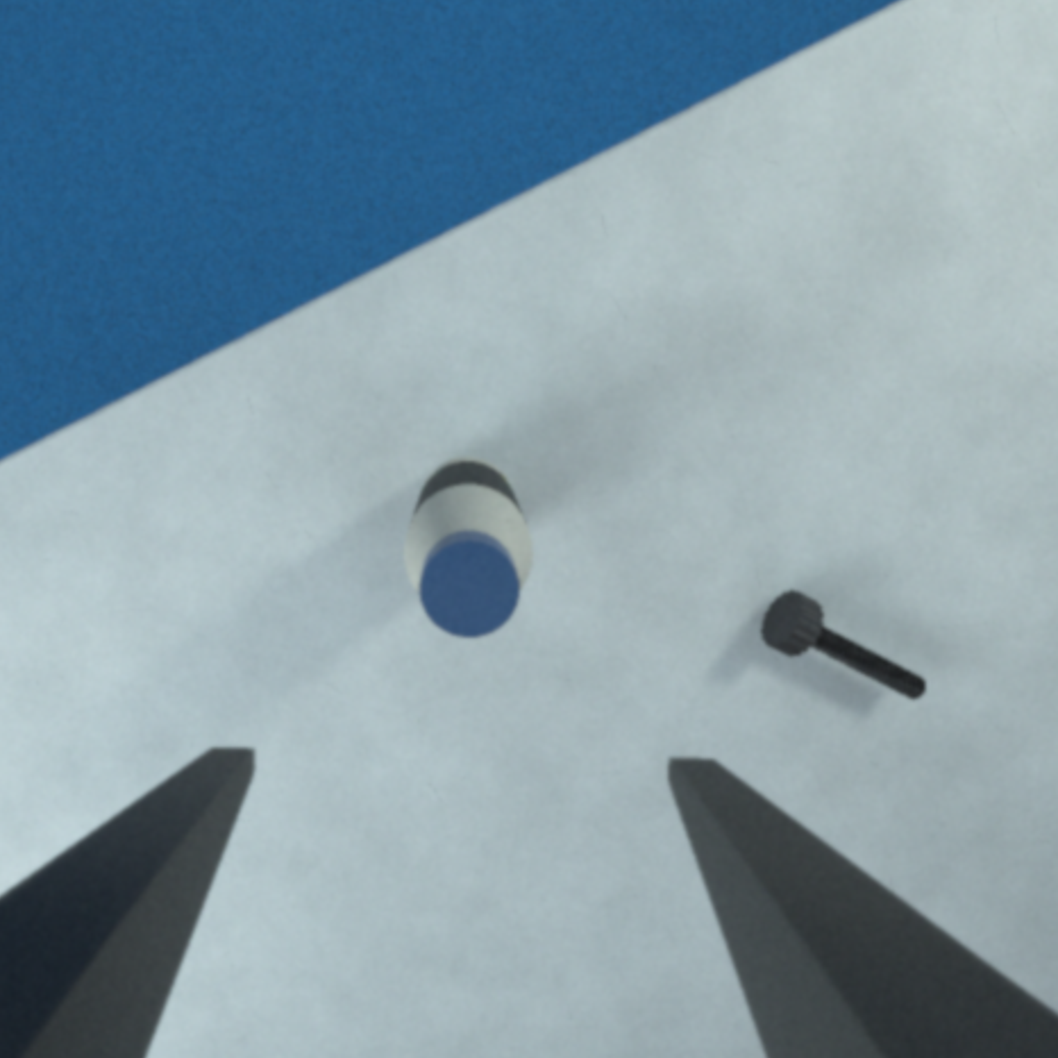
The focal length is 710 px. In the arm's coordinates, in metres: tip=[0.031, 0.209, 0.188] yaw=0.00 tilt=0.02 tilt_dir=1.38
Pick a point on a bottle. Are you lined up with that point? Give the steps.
Bottle: at (468, 559)
Spot straight below the gripper: (461, 583)
Gap right in the picture ~ 0.002 m
Gap up in the picture ~ 0.007 m
Picture right, in the arm's axes = (cos(yaw), sin(yaw)) = (cos(0.00), sin(0.00)) = (1.000, 0.000)
Picture up, in the arm's axes = (-sin(yaw), cos(yaw)) = (0.000, 1.000)
Move = gap right * picture right + gap up * picture up = 0.002 * (1.000, 0.000) + 0.007 * (0.000, 1.000) = (0.002, 0.007) m
Target = tip + move = (0.031, 0.209) + (0.002, 0.007) = (0.033, 0.216) m
Length of the move = sqrt(0.002**2 + 0.007**2) = 0.007 m
Lined up (within 0.02 m)? 0.007 < 0.02, so yes
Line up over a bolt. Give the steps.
Bolt: at (804, 627)
Spot straight below the gripper: (461, 583)
Gap right in the picture ~ 0.151 m
Gap up in the picture ~ -0.050 m
Picture right, in the arm's axes = (cos(yaw), sin(yaw)) = (cos(0.00), sin(0.00)) = (1.000, 0.000)
Picture up, in the arm's axes = (-sin(yaw), cos(yaw)) = (0.000, 1.000)
Move = gap right * picture right + gap up * picture up = 0.151 * (1.000, 0.000) + (-0.050) * (0.000, 1.000) = (0.151, -0.050) m
Target = tip + move = (0.031, 0.209) + (0.151, -0.050) = (0.182, 0.159) m
Length of the move = sqrt(0.151**2 + (-0.050)**2) = 0.159 m
Lined up before moving (within 0.02 m)? 0.159 >= 0.02, so no
